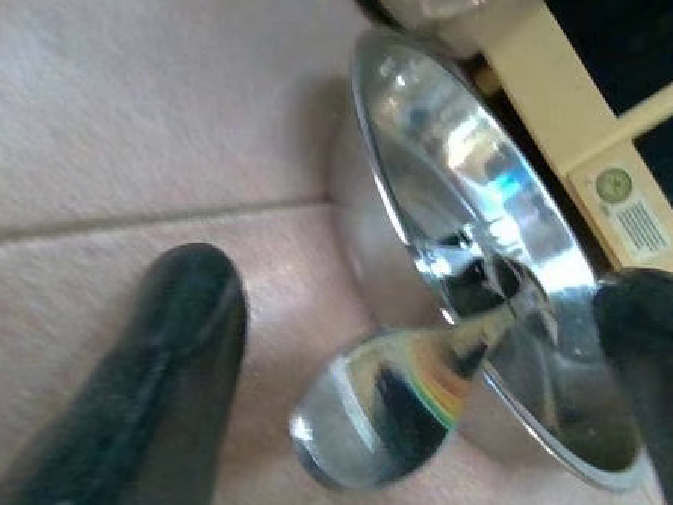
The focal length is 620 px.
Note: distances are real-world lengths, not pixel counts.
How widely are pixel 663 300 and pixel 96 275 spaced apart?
0.091 meters

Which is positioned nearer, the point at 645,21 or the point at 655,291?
the point at 655,291

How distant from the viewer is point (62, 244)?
0.347 feet

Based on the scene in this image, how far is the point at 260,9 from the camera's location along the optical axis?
0.208 metres

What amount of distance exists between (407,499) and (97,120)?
0.106m

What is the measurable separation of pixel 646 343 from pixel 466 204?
0.164 meters

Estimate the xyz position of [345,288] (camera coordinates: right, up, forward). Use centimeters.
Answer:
(0.2, -1.0, 16.2)

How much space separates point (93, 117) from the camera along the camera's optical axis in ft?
0.413

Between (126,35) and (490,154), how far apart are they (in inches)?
5.99

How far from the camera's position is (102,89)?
13.1cm

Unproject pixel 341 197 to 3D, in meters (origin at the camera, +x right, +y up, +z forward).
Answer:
(0.001, 0.015, 0.171)

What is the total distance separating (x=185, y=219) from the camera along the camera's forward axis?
13.0cm

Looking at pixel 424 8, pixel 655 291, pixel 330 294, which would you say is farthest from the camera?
pixel 424 8

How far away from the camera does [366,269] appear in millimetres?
162

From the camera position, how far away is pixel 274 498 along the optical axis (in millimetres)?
110

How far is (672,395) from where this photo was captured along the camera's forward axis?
7.5 cm

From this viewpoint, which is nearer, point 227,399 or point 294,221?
point 227,399
